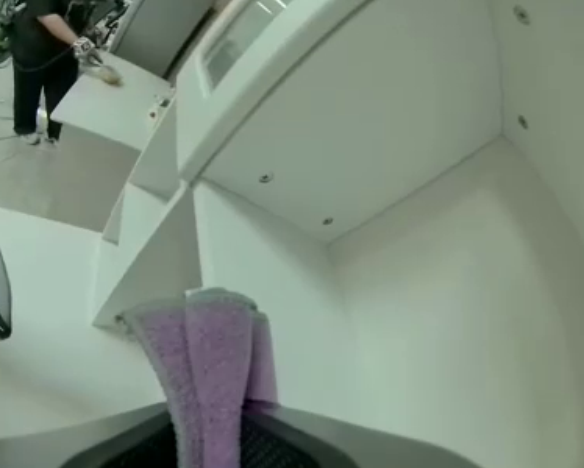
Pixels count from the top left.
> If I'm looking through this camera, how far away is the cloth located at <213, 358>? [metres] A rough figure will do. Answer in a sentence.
Seen from the camera, the cloth located at <213, 358> lies at a depth of 0.08 metres.
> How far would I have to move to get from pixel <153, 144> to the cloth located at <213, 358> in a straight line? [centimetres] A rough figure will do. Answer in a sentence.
As the crow flies, pixel <153, 144> to the cloth located at <213, 358> is 50 centimetres.
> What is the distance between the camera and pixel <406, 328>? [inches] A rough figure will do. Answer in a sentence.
Pixel <406, 328> is at a depth of 12 inches.
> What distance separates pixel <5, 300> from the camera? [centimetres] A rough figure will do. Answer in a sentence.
The camera sees pixel <5, 300> at a depth of 10 centimetres.
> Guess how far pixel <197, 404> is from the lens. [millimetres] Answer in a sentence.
Pixel <197, 404> sits 69 millimetres from the camera.
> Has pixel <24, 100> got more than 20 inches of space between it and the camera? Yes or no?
Yes
